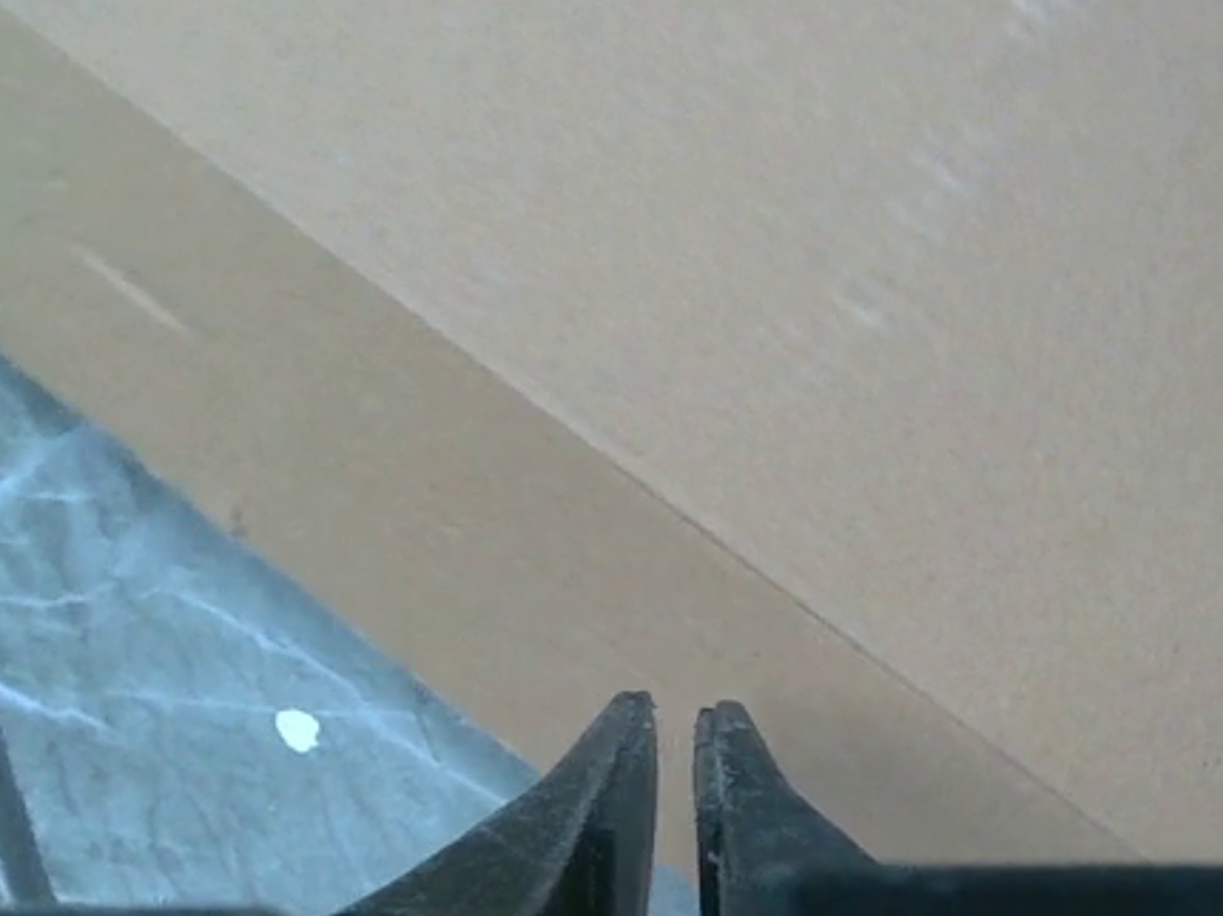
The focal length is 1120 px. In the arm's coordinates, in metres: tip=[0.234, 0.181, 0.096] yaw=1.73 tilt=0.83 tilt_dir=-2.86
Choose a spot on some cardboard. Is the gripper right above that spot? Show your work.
Cardboard: pixel (1019, 348)
Where the gripper would land: (724, 681)
Offset right in the picture ≈ 0.045 m
Offset up in the picture ≈ 0.051 m
Picture right, in the arm's axes = (cos(yaw), sin(yaw)) = (cos(1.73), sin(1.73)) = (-0.159, 0.987)
Picture up, in the arm's axes = (-sin(yaw), cos(yaw)) = (-0.987, -0.159)
Move = offset right · picture right + offset up · picture up = 0.045 · (-0.159, 0.987) + 0.051 · (-0.987, -0.159) = (-0.057, 0.036) m
Goal = tip + move = (0.234, 0.181) + (-0.057, 0.036) = (0.177, 0.217) m
Distance to move = √((-0.057)² + 0.036²) = 0.067 m
Lined up (within 0.02 m)? 0.067 ≥ 0.02, so no
